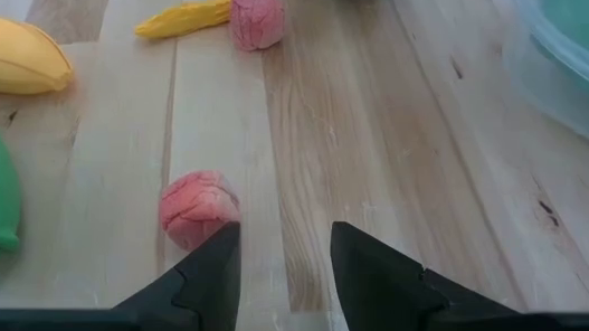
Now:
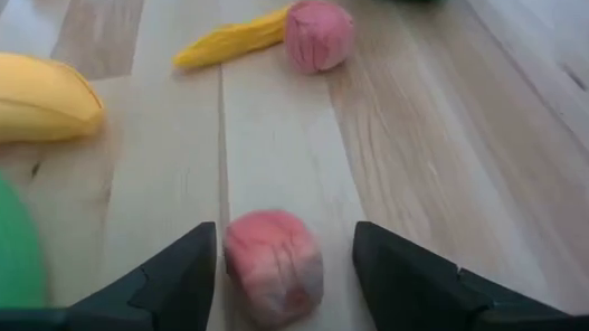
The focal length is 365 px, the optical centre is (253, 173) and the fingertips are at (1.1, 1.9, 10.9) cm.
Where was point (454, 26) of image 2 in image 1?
[375, 17]
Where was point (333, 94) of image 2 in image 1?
[266, 69]
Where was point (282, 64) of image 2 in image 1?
[229, 40]
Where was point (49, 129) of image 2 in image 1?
[25, 84]
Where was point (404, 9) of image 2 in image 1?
out of view
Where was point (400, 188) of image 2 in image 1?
[305, 147]
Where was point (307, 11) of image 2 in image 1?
out of view
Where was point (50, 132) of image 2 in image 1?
[26, 87]
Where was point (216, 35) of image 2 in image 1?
[171, 11]
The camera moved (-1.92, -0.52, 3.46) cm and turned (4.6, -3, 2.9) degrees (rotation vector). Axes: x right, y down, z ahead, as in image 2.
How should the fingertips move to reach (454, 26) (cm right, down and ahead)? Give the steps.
In image 1: (375, 17)
Lens distortion: small
Corrected for the turn = (375, 17) rotated by (-4.6, 3, -2.9) degrees = (385, 42)
Shift in x = 385 - 454 = -69 px
Pixels from centre = 385 - 253 = 132 px
Depth = (focal length * move right - pixels from centre * move ahead) / shift = (365 * (-1.92) - 132 * 3.46) / (-69) = (-700.8 - 456.72) / (-69) = -1157.52 / (-69) = 16.8 cm
Right of the camera = (x - centre x) * depth / focal length = (454 - 253) * 16.8 / 365 = 9.3 cm
Down from the camera = (y - centre y) * depth / focal length = (26 - 173) * 16.8 / 365 = -6.8 cm
From the fingertips = (right, down, depth) - fingertips = (9.3, -6.8, 16.8) - (1.1, 1.9, 10.9) = (8.2, -8.7, 5.9) cm
If I closed now, would that point be between the fingertips? no
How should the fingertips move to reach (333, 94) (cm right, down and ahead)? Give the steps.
In image 1: (266, 69)
Lens distortion: small
Corrected for the turn = (266, 69) rotated by (-4.6, 3, -2.9) degrees = (280, 99)
Shift in x = 280 - 333 = -53 px
Pixels from centre = 280 - 253 = 27 px
Depth = (focal length * move right - pixels from centre * move ahead) / shift = (365 * (-1.92) - 27 * 3.46) / (-53) = (-700.8 - 93.42) / (-53) = -794.22 / (-53) = 15.0 cm
Right of the camera = (x - centre x) * depth / focal length = (333 - 253) * 15.0 / 365 = 3.3 cm
Down from the camera = (y - centre y) * depth / focal length = (94 - 173) * 15.0 / 365 = -3.2 cm
From the fingertips = (right, down, depth) - fingertips = (3.3, -3.2, 15.0) - (1.1, 1.9, 10.9) = (2.2, -5.1, 4.1) cm
If I closed now, would that point be between the fingertips? no
